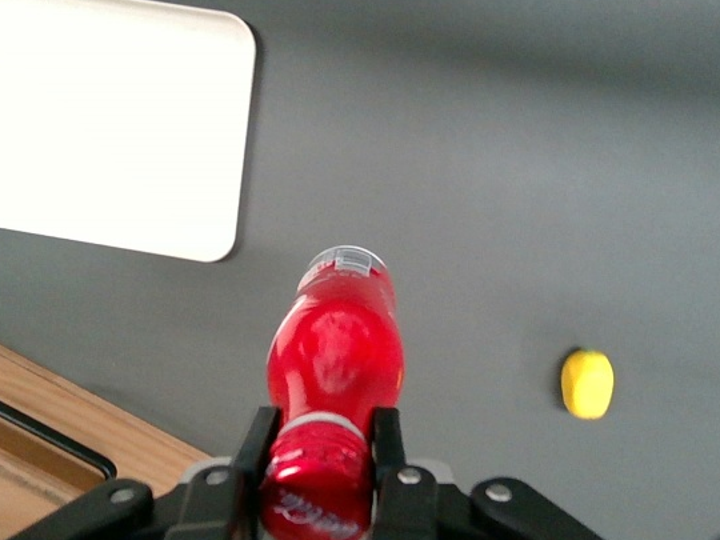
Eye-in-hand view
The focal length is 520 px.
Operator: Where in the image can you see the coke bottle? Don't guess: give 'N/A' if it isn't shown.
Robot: <334, 355>
